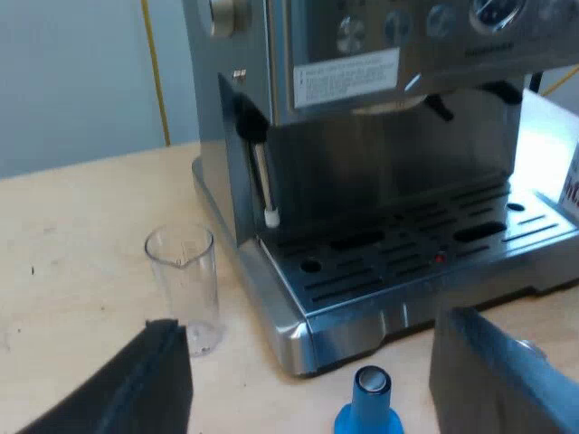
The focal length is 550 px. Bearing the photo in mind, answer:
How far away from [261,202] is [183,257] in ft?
0.285

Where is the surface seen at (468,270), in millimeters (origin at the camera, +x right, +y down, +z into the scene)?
(149, 35, 478)

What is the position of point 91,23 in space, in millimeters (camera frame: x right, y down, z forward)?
(-304, -308, 821)

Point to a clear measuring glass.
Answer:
(185, 285)

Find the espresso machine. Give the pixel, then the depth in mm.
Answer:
[380,153], 519 mm

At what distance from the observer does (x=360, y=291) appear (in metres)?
0.457

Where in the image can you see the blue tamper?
[370, 403]

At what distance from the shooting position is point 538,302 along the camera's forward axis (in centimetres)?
52.2

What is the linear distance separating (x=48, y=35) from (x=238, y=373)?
618mm

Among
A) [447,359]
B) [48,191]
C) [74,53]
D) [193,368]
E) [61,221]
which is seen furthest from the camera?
[74,53]

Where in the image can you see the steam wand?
[262, 182]

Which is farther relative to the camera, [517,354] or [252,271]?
[252,271]

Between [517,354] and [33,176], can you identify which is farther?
[33,176]

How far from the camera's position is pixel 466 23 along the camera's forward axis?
0.346m

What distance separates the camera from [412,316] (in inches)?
18.20

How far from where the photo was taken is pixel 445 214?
0.542 m

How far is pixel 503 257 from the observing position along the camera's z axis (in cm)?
48.9

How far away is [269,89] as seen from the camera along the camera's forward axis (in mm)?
326

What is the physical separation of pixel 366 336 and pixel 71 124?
0.655m

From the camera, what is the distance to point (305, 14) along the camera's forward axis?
301 millimetres

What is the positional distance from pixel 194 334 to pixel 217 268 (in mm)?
118
